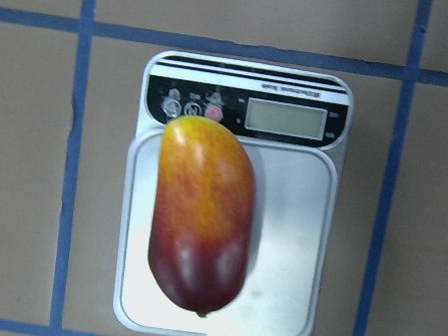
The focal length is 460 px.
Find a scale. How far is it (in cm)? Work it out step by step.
Position in the image: (287, 114)
Edge pixels: (125, 185), (331, 217)
Apparent size = √((331 - 125)² + (217 - 185)²) = 208 px
Physical size ≈ 14.2 cm
Depth = focal length × physical size / apparent size = 460 × 14.2 / 208 = 31.4 cm
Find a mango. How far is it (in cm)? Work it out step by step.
Position in the image: (204, 198)
Edge pixels: (191, 310), (213, 121)
Apparent size = √((213 - 191)² + (310 - 121)²) = 190 px
Physical size ≈ 10.8 cm
Depth = focal length × physical size / apparent size = 460 × 10.8 / 190 = 26.1 cm
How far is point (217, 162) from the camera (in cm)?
25.5
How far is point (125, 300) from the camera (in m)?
0.327
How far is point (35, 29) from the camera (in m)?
0.334
